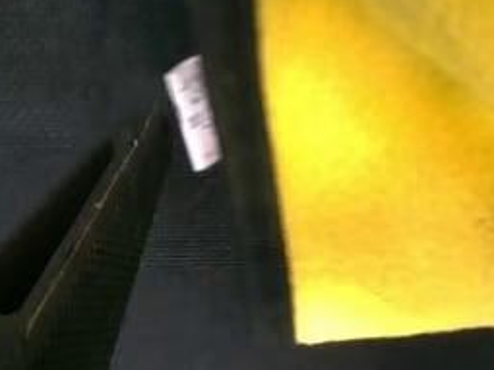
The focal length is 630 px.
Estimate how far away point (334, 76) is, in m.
0.129
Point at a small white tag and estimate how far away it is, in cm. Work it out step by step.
Position in the image: (185, 78)
Opposite edges: (180, 62), (207, 167)
Size in pixels = √((207 - 180)² + (167 - 62)²) = 108 px
Physical size ≈ 2.4 cm
Depth = focal length · physical size / size in pixels = 630 · 2.4 / 108 = 14.0 cm
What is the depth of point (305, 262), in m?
0.150
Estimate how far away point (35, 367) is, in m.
0.074
